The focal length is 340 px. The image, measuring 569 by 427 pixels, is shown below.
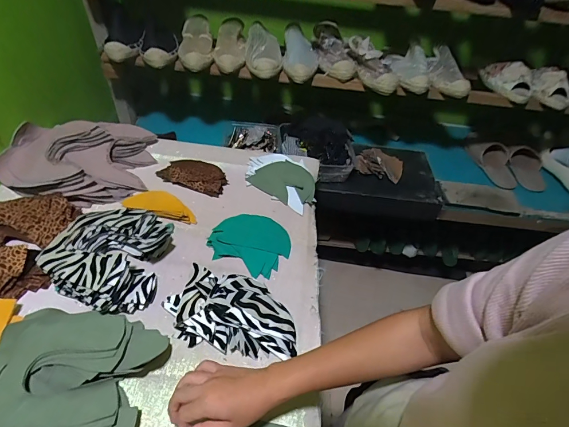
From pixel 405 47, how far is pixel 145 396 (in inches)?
42.47

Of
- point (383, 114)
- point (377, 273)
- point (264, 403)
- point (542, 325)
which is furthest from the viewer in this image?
point (377, 273)

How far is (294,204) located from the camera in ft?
2.32

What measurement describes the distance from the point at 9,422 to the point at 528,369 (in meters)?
0.50

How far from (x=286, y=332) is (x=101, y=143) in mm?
527

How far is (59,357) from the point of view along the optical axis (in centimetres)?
42.8

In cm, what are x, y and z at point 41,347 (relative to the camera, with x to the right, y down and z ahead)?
(-31.7, 17.5, 43.0)

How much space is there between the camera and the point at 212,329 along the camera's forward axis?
496mm

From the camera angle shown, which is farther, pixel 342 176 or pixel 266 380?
pixel 342 176

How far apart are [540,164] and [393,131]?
47.1 cm

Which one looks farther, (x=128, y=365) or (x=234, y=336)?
(x=234, y=336)

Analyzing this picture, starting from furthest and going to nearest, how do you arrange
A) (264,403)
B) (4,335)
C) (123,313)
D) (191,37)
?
(191,37)
(123,313)
(4,335)
(264,403)

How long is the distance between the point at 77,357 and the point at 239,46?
736 mm

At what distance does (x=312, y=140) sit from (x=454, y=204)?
1.431 ft

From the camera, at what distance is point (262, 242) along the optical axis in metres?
0.62

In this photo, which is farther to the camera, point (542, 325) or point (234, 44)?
point (234, 44)

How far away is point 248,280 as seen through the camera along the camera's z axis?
538 millimetres

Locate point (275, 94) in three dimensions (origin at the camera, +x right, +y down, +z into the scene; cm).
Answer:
(-3.3, -41.5, 119.8)

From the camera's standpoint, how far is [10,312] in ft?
1.58

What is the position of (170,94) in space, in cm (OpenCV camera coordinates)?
(-38.5, -39.9, 114.6)

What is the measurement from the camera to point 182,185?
70.4cm

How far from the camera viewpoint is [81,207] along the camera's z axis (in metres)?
0.63

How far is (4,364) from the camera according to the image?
40.4 centimetres
